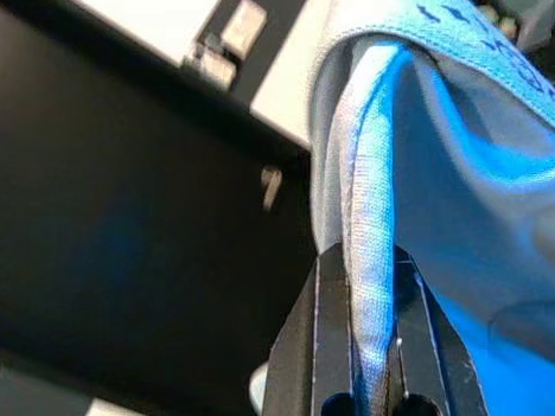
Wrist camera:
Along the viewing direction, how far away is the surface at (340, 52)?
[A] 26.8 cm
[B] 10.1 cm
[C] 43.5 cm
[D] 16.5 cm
B
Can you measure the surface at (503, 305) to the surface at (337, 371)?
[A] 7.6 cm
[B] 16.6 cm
A
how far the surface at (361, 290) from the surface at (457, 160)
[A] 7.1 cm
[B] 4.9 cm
B
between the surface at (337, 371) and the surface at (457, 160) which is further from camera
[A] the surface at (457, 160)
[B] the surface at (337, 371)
A
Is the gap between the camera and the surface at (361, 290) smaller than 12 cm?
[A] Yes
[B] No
A
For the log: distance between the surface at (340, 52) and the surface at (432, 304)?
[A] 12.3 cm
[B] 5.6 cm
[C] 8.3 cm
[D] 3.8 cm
B
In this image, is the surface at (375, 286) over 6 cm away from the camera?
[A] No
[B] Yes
B
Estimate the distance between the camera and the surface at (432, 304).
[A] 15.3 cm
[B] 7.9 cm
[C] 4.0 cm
B
